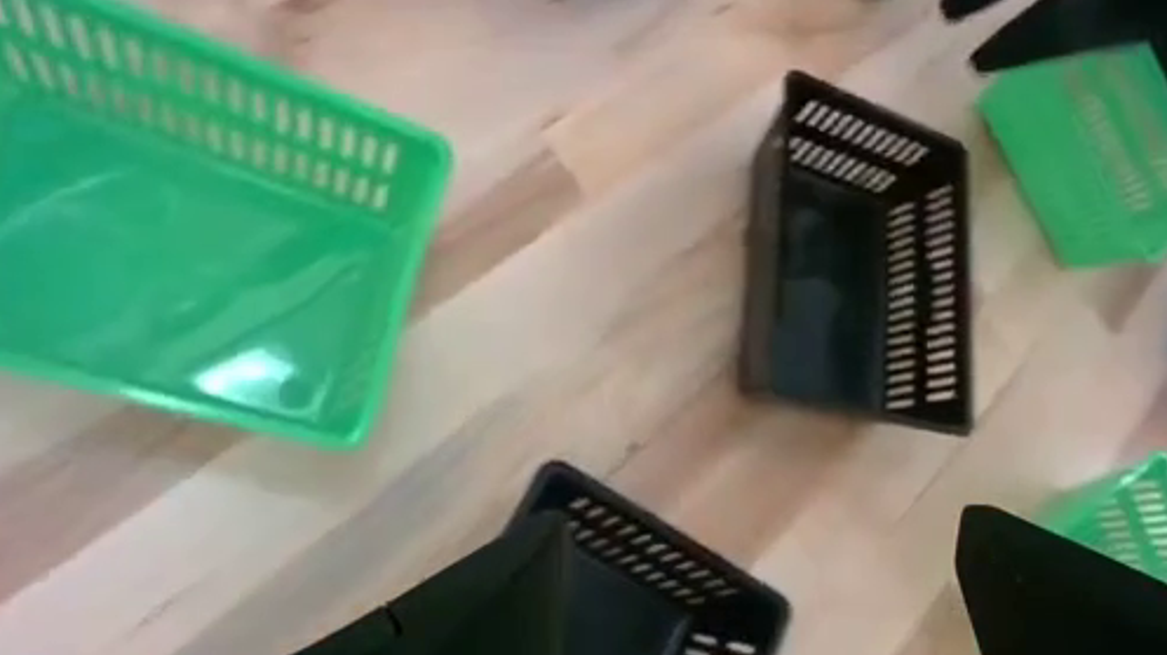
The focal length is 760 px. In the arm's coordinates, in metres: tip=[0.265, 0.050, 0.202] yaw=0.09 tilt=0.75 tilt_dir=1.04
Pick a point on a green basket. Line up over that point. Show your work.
Green basket: at (189, 205)
Spot straight below the gripper: (461, 576)
Gap right in the image: about -0.106 m
Gap up in the image: about 0.129 m
Image right, in the arm's axes = (cos(yaw), sin(yaw)) = (cos(0.09), sin(0.09)) = (0.996, 0.090)
Image up, in the arm's axes = (-sin(yaw), cos(yaw)) = (-0.090, 0.996)
Move = gap right * image right + gap up * image up = -0.106 * (0.996, 0.090) + 0.129 * (-0.090, 0.996) = (-0.117, 0.119) m
New position = tip + move = (0.265, 0.050) + (-0.117, 0.119) = (0.148, 0.169) m
Length of the move = sqrt((-0.117)^2 + 0.119^2) = 0.167 m
Lined up before moving (within 0.02 m)? 0.167 >= 0.02, so no
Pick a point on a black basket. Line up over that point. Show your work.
Black basket: at (858, 238)
Spot straight below the gripper: (461, 576)
Gap right in the image: about 0.199 m
Gap up in the image: about 0.185 m
Image right, in the arm's axes = (cos(yaw), sin(yaw)) = (cos(0.09), sin(0.09)) = (0.996, 0.090)
Image up, in the arm's axes = (-sin(yaw), cos(yaw)) = (-0.090, 0.996)
Move = gap right * image right + gap up * image up = 0.199 * (0.996, 0.090) + 0.185 * (-0.090, 0.996) = (0.182, 0.202) m
New position = tip + move = (0.265, 0.050) + (0.182, 0.202) = (0.447, 0.252) m
Length of the move = sqrt(0.182^2 + 0.202^2) = 0.272 m
Lined up before moving (within 0.02 m)? 0.272 >= 0.02, so no
